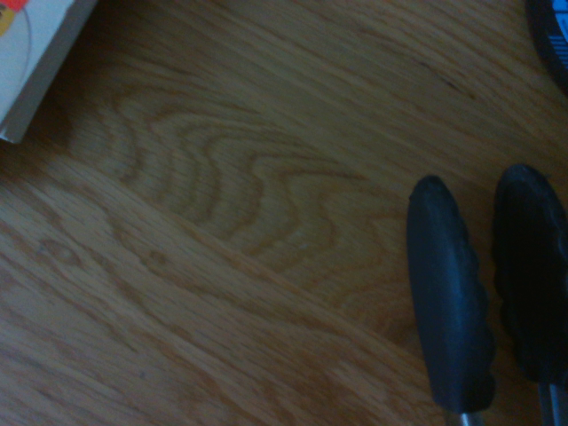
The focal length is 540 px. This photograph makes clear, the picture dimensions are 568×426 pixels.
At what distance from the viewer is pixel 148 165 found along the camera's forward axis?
8.12 inches

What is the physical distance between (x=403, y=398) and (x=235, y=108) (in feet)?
0.42

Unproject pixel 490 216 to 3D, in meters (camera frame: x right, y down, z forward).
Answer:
(0.081, 0.003, 0.214)

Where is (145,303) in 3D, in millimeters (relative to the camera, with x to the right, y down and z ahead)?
(-51, 35, 199)

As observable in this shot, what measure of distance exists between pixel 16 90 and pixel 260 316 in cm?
11.5

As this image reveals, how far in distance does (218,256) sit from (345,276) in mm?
49

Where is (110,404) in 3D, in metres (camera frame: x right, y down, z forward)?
(-0.062, 0.070, 0.193)

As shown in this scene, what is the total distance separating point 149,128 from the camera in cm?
20.8

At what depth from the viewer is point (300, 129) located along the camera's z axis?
21.3cm

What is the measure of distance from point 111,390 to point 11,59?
12.0cm

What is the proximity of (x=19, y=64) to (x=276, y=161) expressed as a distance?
0.10 m

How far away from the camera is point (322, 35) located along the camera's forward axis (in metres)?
0.22

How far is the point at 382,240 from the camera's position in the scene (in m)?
0.21

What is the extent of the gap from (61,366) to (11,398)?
2.0cm

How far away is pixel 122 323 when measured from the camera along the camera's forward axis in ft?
0.65

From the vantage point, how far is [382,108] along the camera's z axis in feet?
0.71

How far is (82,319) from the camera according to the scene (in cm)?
19.6

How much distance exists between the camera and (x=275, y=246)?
205mm
